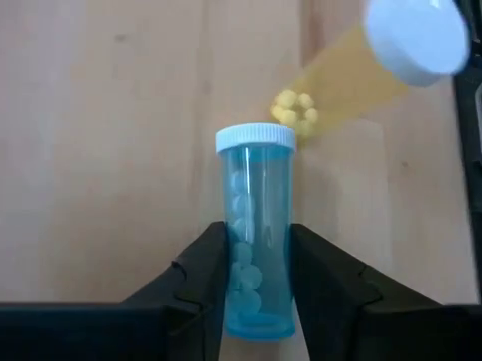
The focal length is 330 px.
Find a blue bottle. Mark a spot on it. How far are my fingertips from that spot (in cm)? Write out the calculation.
Where the fingertips would meet: at (263, 239), depth ≈ 11.0 cm
Blue bottle: at (255, 226), depth ≈ 9.2 cm
Forward = object depth - fingertip depth = 9.2 - 11.0 = -1.8 cm
Right of the fingertips ≈ -0.4 cm
Down from the fingertips ≈ -0.7 cm
Total distance = √(forward² + right² + down²) = √((-1.8)² + (-0.4)² + (-0.7)²) = 2.0 cm
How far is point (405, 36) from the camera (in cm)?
6.9
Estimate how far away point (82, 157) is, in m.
0.100
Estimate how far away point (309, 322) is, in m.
0.085
